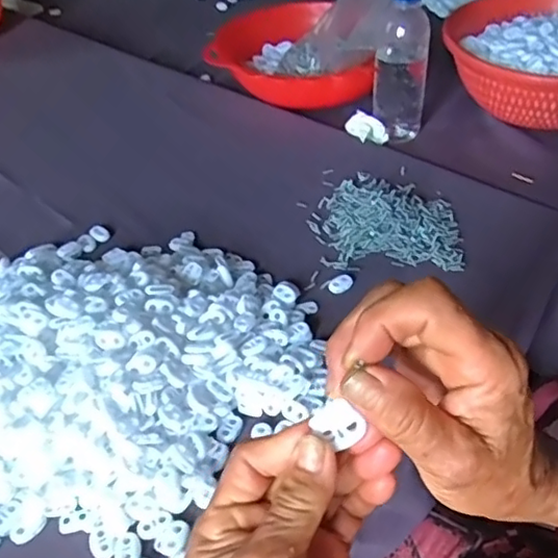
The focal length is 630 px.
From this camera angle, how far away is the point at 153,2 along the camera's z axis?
1213 mm

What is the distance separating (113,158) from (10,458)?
1.372ft

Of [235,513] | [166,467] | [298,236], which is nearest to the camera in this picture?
[235,513]

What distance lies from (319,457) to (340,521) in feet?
0.161

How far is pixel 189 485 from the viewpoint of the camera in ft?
1.365

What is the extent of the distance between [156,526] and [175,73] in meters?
0.678

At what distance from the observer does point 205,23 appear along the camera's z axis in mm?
1129

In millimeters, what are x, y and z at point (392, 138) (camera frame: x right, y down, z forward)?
(138, -168, 763)

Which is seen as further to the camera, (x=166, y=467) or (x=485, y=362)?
(x=166, y=467)

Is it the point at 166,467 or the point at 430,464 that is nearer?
the point at 430,464

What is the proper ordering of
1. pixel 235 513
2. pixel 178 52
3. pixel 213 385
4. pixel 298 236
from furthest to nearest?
pixel 178 52 > pixel 298 236 > pixel 213 385 > pixel 235 513

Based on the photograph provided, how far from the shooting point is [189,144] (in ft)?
2.610

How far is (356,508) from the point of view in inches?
10.70

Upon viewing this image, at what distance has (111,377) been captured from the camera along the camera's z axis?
45.1cm

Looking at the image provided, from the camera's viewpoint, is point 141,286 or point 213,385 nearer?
point 213,385

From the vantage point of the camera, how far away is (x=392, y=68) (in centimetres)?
74.2

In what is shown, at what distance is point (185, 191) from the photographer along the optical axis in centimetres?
70.2

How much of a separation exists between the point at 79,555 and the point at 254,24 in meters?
0.736

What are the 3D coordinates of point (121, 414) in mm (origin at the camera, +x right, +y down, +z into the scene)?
(-108, 94, 440)

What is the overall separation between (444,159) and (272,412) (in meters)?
0.395

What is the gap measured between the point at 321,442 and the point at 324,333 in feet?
0.950

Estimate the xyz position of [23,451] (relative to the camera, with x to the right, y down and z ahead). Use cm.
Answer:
(-17.2, 11.7, 43.7)

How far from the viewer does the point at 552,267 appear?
2.028 feet
